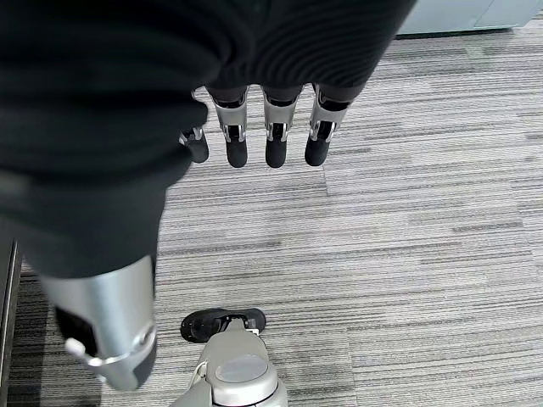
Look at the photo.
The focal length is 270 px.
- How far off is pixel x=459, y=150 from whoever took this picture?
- approximately 0.671 m
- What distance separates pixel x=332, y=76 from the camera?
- approximately 0.095 m
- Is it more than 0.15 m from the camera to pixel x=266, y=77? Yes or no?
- no
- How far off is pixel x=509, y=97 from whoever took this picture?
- approximately 0.699 m
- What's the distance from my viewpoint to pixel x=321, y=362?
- approximately 0.569 m
